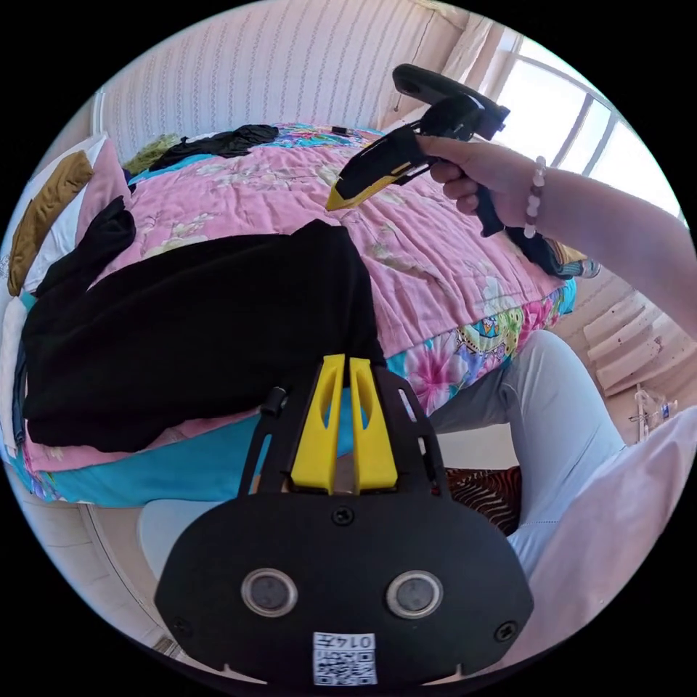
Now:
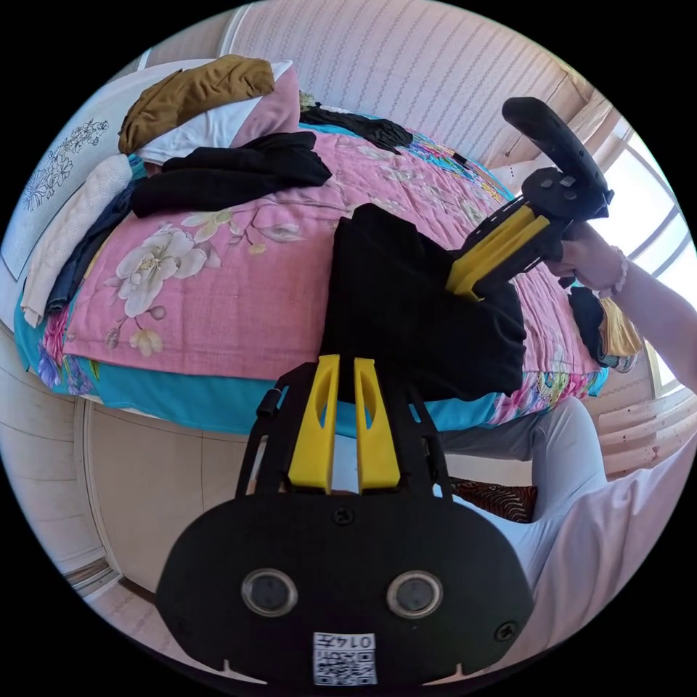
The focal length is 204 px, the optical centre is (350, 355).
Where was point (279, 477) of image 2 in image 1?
on the gripper
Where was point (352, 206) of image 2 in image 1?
[149, 252]
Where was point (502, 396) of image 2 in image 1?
hidden
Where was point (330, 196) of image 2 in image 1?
[133, 253]
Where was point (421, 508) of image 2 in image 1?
on the gripper
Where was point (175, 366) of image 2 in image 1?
out of view
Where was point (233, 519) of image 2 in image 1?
on the gripper
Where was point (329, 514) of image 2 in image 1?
on the gripper
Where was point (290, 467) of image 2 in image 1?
on the gripper
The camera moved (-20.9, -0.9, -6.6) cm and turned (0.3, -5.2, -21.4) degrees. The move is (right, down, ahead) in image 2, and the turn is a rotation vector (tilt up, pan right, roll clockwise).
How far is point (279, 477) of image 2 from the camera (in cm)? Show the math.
Same point in image 1: it moves with the camera, so can't triangulate
Depth ≈ 5.9 cm
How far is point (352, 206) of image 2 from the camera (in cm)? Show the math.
Same point in image 1: (149, 252)
Lens distortion: too large to triangulate
Depth ≈ 27.8 cm
